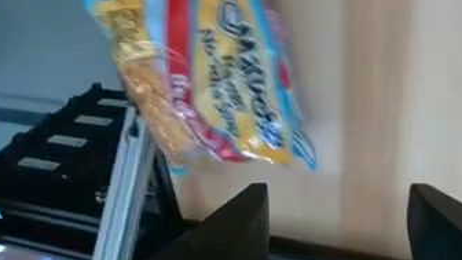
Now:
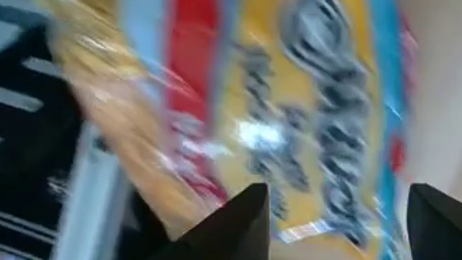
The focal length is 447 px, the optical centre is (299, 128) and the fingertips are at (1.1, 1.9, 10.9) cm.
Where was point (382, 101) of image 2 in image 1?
[263, 40]
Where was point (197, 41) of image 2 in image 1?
[181, 32]
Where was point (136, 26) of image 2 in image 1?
[153, 29]
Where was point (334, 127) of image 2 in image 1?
[247, 61]
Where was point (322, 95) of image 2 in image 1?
[238, 45]
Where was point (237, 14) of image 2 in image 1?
[198, 16]
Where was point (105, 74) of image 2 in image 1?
[137, 59]
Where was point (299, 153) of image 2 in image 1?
[234, 81]
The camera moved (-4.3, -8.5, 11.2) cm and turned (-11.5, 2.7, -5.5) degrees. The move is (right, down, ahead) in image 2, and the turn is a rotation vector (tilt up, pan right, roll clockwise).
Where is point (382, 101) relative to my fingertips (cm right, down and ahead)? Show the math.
Same point in image 1: (263, 40)
Lens distortion: small
With the camera's turn undone = (263, 40) rotated by (11.5, -2.7, 5.5) degrees = (252, -63)
Parallax in y = -63 - 101 = -164 px
Pixels from centre = -63 - 128 = -191 px
Depth = (focal length · move down - pixels from centre · move ahead) / parallax = (447 · (-8.5) - (-191) · 11.2) / (-164) = (-3799.5 - (-2139.2)) / (-164) = -1660.3 / (-164) = 10.1 cm
Right of the camera = (x - centre x) · depth / focal length = (382 - 299) · 10.1 / 447 = 1.9 cm
Down from the camera = (y - centre y) · depth / focal length = (101 - 128) · 10.1 / 447 = -0.6 cm
From the fingertips = (right, down, depth) - fingertips = (1.9, -0.6, 10.1) - (1.1, 1.9, 10.9) = (0.8, -2.5, -0.8) cm
Would closing now pinch that exact spot? no
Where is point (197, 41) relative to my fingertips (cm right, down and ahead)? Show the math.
Same point in image 1: (181, 32)
Lens distortion: small
With the camera's turn undone = (181, 32) rotated by (11.5, -2.7, 5.5) degrees = (164, -83)
Parallax in y = -83 - 41 = -124 px
Pixels from centre = -83 - 128 = -211 px
Depth = (focal length · move down - pixels from centre · move ahead) / parallax = (447 · (-8.5) - (-211) · 11.2) / (-124) = (-3799.5 - (-2363.2)) / (-124) = -1436.3 / (-124) = 11.6 cm
Right of the camera = (x - centre x) · depth / focal length = (197 - 299) · 11.6 / 447 = -2.6 cm
Down from the camera = (y - centre y) · depth / focal length = (41 - 128) · 11.6 / 447 = -2.3 cm
From the fingertips = (right, down, depth) - fingertips = (-2.6, -2.3, 11.6) - (1.1, 1.9, 10.9) = (-3.7, -4.2, 0.7) cm
Would closing now pinch that exact spot? no
